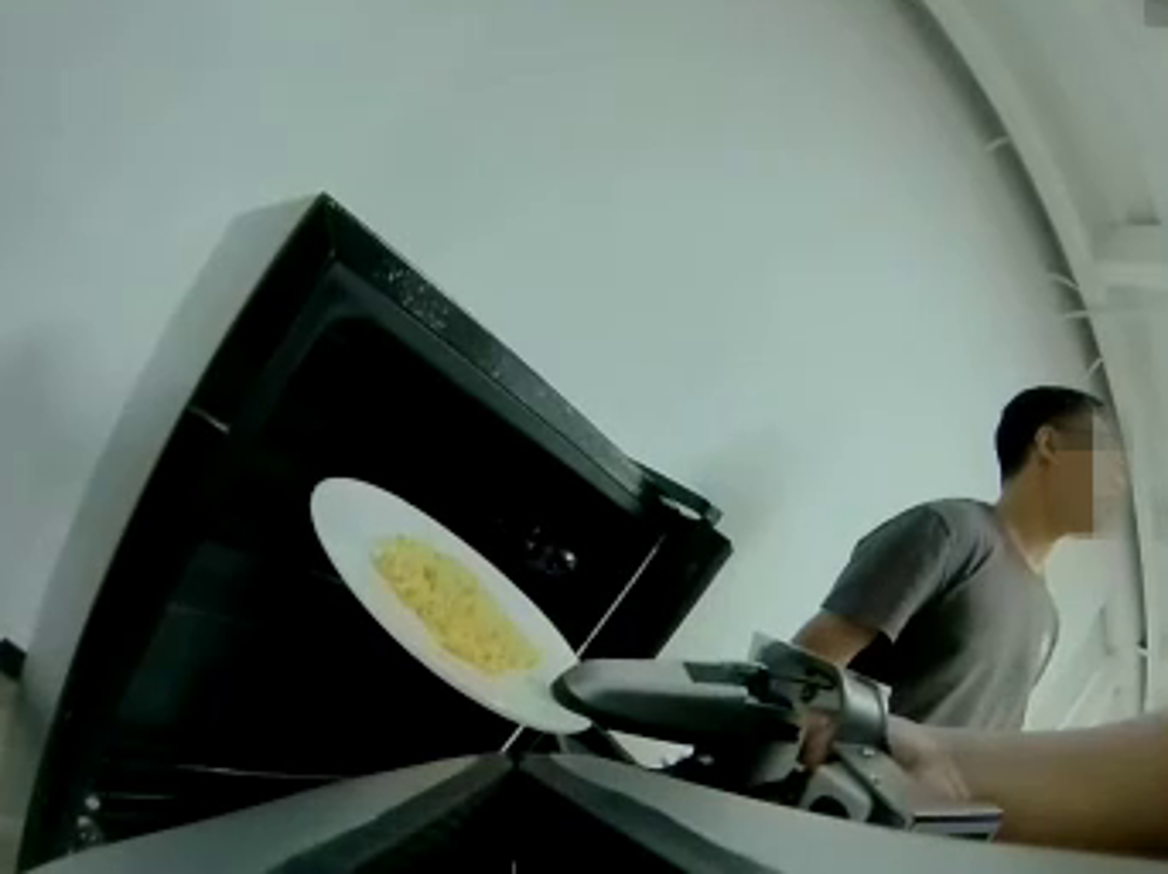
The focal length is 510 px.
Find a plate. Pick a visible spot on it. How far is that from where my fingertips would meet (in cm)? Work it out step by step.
Where the fingertips would meet: at (546, 738), depth ≈ 11.0 cm
Plate: at (350, 513), depth ≈ 21.6 cm
Forward = object depth − fingertip depth = 21.6 − 11.0 = 10.6 cm
Right of the fingertips ≈ -7.7 cm
Down from the fingertips ≈ -4.8 cm
Straight-line distance = √(forward² + right² + down²) = √(10.6² + (-7.7)² + (-4.8)²) = 14.0 cm
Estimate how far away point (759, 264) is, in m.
1.040
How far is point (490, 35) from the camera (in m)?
0.790
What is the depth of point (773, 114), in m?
0.962
